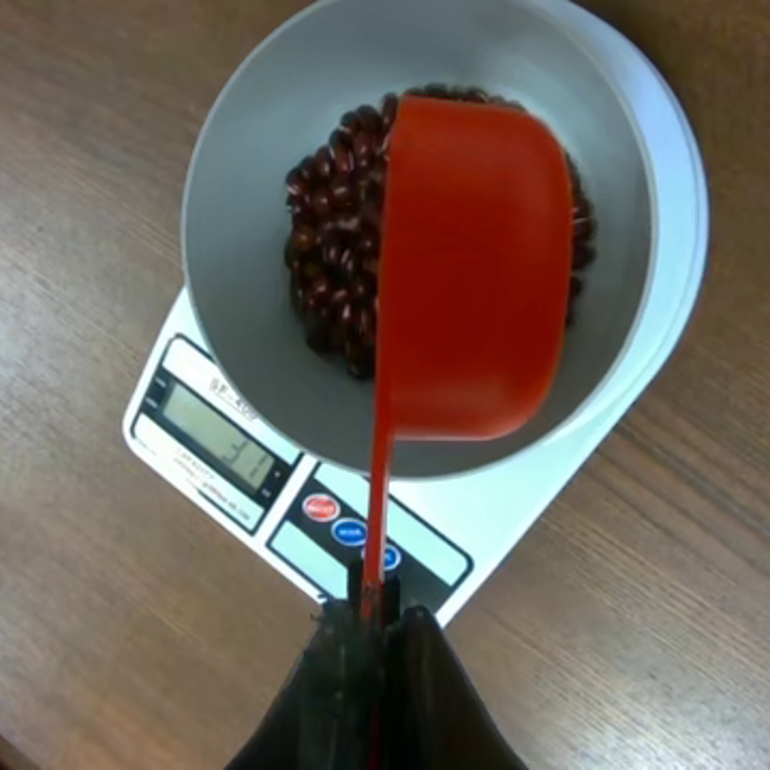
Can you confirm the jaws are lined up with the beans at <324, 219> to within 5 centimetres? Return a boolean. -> true
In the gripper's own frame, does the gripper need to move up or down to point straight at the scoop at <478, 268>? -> up
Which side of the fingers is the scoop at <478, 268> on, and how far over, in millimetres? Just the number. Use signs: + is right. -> 13
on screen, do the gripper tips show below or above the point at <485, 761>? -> above
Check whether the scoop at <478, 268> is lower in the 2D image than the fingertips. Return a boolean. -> false
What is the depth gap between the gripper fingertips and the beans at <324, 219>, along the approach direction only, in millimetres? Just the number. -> 138
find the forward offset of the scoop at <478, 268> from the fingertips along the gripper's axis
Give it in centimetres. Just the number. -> 2.5
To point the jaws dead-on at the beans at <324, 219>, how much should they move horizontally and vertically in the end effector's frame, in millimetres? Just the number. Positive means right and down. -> -21, -30
